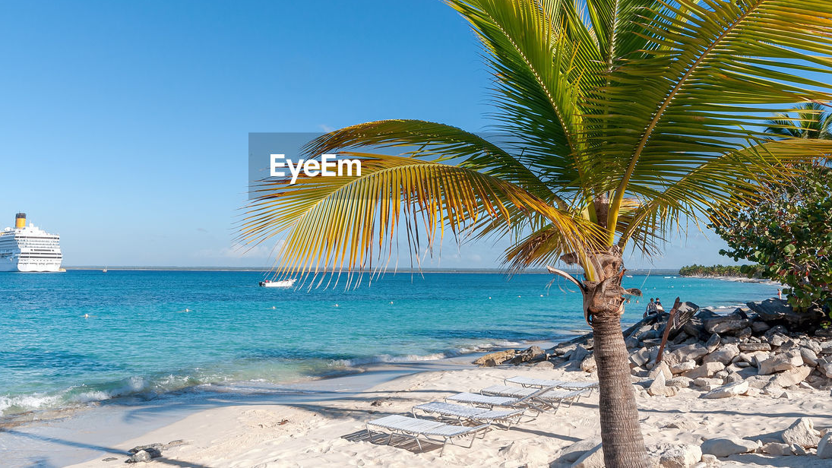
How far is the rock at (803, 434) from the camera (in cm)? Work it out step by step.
Endpoints: (780, 436), (821, 436)
True span ~ 36.2 cm
Span in pixels = 821 - 780 = 41 px
Focal length ~ 610 px
Distance = focal length * true span / span in pixels = 610 * 36.2 / 41 = 538.6 cm
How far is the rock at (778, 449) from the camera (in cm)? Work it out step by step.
Endpoints: (761, 450), (791, 450)
True span ~ 26.8 cm
Span in pixels = 791 - 761 = 30 px
Distance = focal length * true span / span in pixels = 610 * 26.8 / 30 = 544.9 cm
